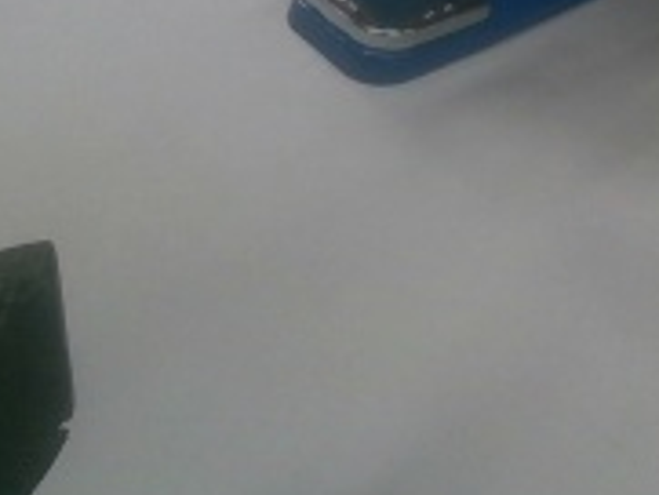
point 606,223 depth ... 21 cm
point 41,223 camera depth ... 21 cm
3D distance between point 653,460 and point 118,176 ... 15 cm
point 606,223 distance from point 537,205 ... 2 cm
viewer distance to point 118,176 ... 22 cm
